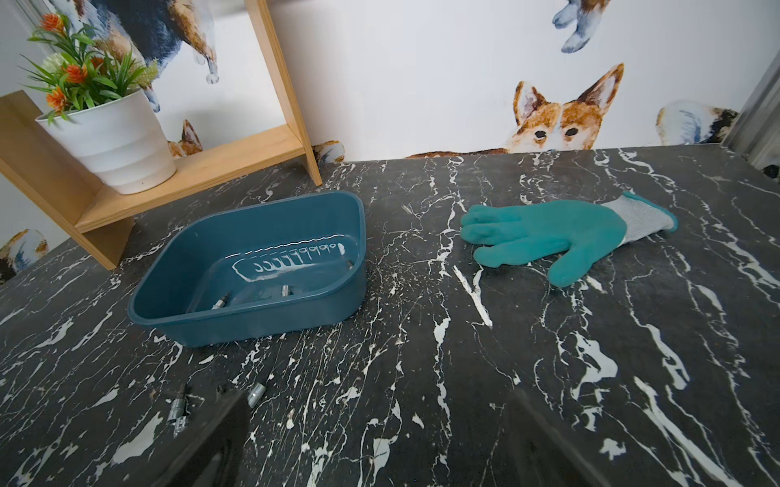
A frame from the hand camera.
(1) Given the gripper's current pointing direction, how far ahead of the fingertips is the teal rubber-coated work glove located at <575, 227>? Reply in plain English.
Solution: 22.5 centimetres.
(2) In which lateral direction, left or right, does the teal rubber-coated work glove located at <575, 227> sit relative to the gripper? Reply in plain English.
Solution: My answer: right.
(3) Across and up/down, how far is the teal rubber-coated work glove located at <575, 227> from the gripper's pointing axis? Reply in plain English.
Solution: Go 22.2 centimetres to the right and 3.2 centimetres down.
